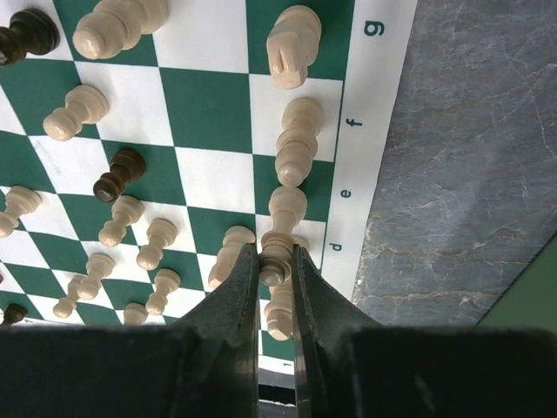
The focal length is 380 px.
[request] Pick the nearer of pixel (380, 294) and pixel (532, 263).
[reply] pixel (532, 263)
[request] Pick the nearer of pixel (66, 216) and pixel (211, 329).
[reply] pixel (211, 329)
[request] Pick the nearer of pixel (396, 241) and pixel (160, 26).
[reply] pixel (160, 26)
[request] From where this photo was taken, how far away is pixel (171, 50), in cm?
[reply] about 14.6 cm
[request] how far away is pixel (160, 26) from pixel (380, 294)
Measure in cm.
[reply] about 18.0 cm
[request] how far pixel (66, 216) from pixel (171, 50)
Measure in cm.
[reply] about 12.8 cm
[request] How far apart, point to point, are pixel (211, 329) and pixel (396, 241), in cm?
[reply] about 14.3 cm
